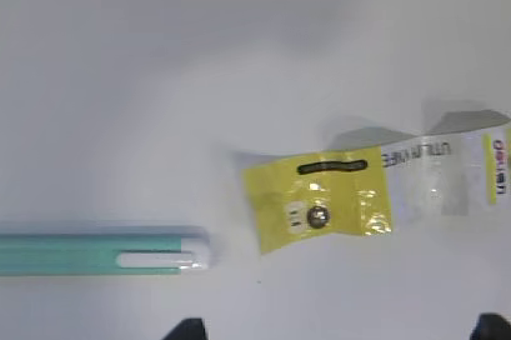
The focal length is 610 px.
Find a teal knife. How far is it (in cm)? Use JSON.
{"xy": [68, 251], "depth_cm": 24.6}
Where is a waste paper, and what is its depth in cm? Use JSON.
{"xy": [379, 195], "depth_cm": 27.2}
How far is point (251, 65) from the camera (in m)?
0.264
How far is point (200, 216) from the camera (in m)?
0.268
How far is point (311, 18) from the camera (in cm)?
26.8
